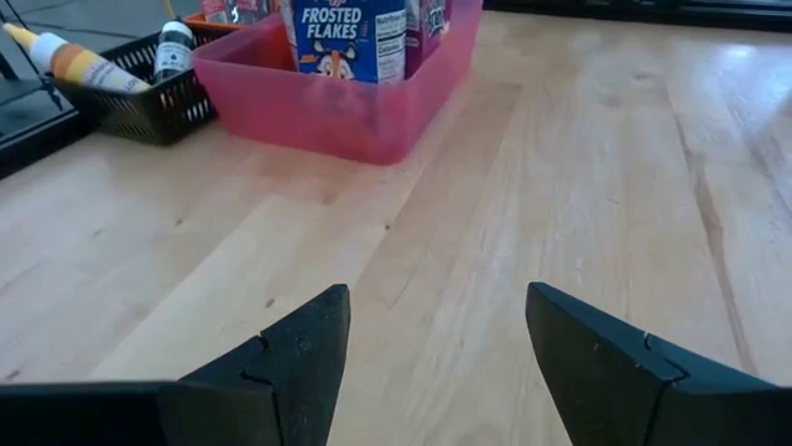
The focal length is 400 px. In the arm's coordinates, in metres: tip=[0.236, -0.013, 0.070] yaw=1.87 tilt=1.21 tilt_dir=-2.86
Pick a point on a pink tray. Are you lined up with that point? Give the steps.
Pink tray: pixel (350, 119)
Where the gripper would land, going straight down: (417, 427)
Gap right in the image ≈ -0.043 m
Gap up in the image ≈ 0.196 m
Image right, in the arm's axes = (cos(yaw), sin(yaw)) = (cos(1.87), sin(1.87)) = (-0.295, 0.956)
Image up, in the arm's axes = (-sin(yaw), cos(yaw)) = (-0.956, -0.295)
Move = gap right · image right + gap up · image up = -0.043 · (-0.295, 0.956) + 0.196 · (-0.956, -0.295) = (-0.175, -0.099) m
Target = tip + move = (0.236, -0.013) + (-0.175, -0.099) = (0.061, -0.112) m
Length of the move = √((-0.175)² + (-0.099)²) = 0.201 m
Lined up (within 0.02 m)? 0.201 ≥ 0.02, so no
